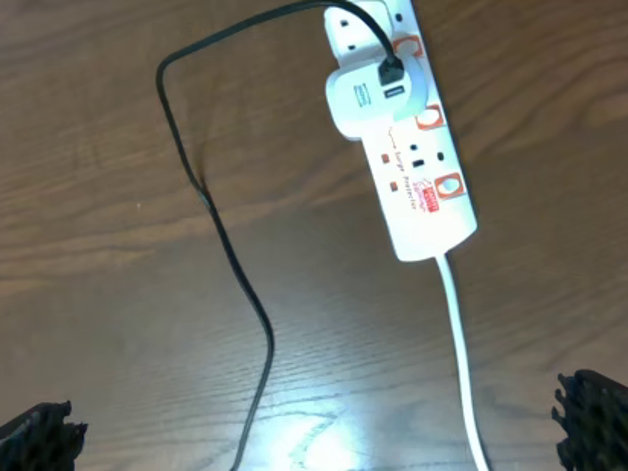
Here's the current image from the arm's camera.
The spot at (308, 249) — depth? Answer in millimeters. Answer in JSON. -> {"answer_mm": 415}
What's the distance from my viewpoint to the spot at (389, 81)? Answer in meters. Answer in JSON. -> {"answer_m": 0.34}
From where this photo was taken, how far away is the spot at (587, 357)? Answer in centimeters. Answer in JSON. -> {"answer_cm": 40}
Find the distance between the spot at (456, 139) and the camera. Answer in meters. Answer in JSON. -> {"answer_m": 0.40}
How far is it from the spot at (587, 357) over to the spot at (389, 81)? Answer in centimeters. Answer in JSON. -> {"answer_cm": 27}
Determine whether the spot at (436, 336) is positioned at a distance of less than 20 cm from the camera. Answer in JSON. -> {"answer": false}
